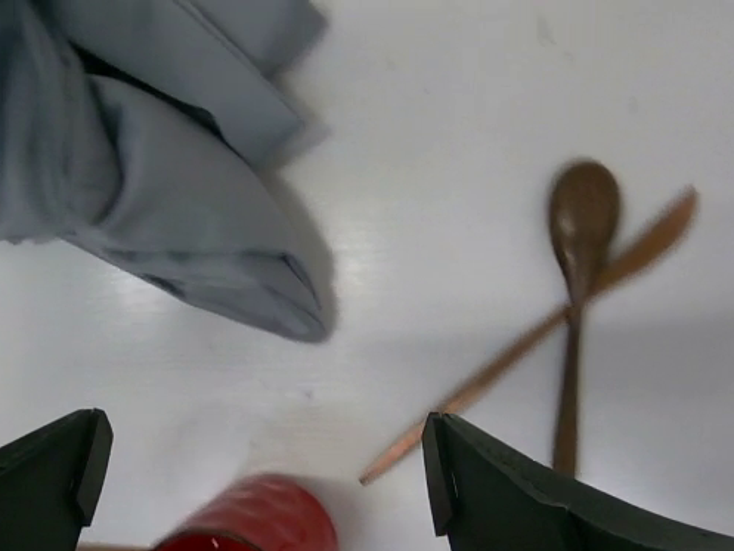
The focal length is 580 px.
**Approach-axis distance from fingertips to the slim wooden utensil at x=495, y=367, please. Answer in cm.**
10.2 cm

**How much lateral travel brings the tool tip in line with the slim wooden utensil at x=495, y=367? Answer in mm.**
Right 111 mm

